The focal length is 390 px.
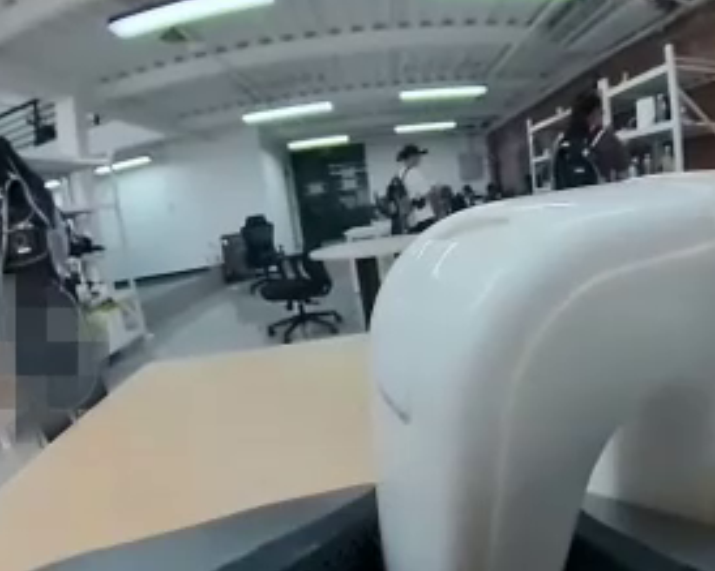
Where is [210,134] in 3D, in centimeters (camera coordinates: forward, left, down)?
(502.7, 196.9, -194.9)

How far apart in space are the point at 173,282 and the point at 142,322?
1.486m

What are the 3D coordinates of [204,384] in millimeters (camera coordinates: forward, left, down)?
(716, 284, 178)

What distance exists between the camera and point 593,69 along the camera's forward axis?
3.539 meters

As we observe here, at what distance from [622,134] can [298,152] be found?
3.762 meters

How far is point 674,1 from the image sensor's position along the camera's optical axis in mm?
1986

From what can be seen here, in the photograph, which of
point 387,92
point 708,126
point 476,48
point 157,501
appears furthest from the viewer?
point 387,92

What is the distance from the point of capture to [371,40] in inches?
144.22

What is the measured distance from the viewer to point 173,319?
186.01 inches

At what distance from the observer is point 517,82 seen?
4.529 metres

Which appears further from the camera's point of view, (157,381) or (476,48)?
(476,48)

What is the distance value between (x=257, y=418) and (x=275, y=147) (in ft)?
16.248

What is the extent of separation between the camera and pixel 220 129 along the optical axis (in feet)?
16.440

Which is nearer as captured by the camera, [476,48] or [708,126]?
[708,126]

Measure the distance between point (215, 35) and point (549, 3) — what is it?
3096 mm

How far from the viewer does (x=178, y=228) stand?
529.1cm

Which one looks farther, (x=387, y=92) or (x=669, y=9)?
(x=387, y=92)

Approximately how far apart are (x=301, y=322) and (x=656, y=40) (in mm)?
4061

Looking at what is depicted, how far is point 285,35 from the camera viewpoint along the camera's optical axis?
3.582m

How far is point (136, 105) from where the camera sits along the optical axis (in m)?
4.405

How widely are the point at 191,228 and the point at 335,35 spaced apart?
3055 mm

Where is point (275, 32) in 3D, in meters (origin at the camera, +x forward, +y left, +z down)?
(3.510, 0.881, -2.417)

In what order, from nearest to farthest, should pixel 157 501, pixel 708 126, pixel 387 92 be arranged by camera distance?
pixel 157 501, pixel 708 126, pixel 387 92
